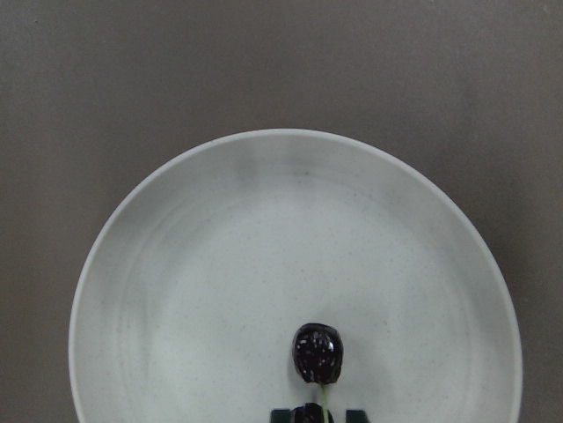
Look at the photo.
Checking: how far is the spot at (213, 63) from my camera right now? Report lengths in centimeters. Leave out the unit.
22.2
Give me the direct distance from the spot at (388, 204) to the spot at (509, 189). Report lengths in centimeters. Leave out the unit.
5.8
How far is the spot at (267, 170) from where the picture was taken? Report lengths in centimeters. Leave out the unit.
19.7
